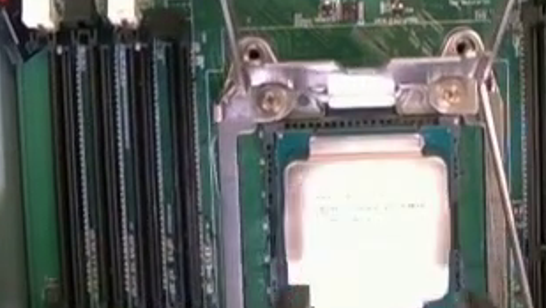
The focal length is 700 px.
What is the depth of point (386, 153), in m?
0.18
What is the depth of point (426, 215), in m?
0.18
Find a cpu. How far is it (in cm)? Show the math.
Location: (368, 223)
Endpoints: (283, 234), (451, 227)
Apparent size = sqrt((451 - 283)**2 + (234 - 227)**2) = 168 px
Real size ~ 4.4 cm
Depth = focal length * real size / apparent size = 700 * 4.4 / 168 = 18.3 cm
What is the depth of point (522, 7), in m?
0.18
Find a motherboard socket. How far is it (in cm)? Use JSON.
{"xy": [234, 216], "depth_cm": 18.7}
